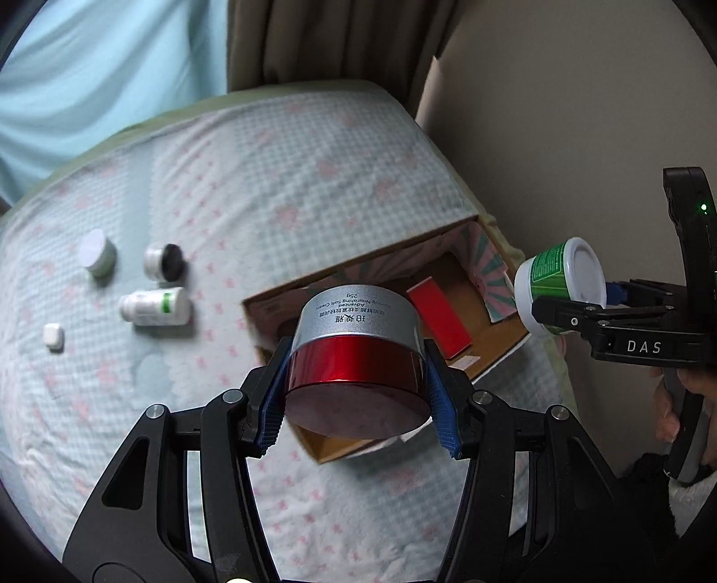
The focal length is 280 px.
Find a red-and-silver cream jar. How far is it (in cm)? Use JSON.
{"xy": [358, 354], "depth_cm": 8.7}
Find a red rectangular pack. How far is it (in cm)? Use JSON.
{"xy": [440, 318], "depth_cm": 34.5}
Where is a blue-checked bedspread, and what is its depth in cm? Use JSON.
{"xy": [251, 189], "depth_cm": 42.3}
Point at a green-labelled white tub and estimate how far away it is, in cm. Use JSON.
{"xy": [558, 280], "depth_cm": 13.8}
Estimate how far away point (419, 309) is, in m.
0.347
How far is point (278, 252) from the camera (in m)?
0.387
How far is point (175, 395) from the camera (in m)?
0.283
